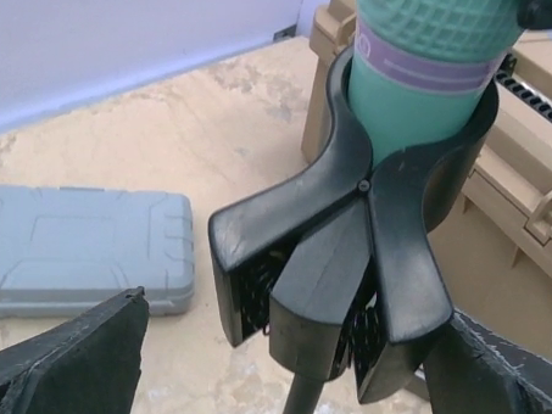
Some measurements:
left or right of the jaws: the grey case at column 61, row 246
For the grey case at column 61, row 246, it's left.

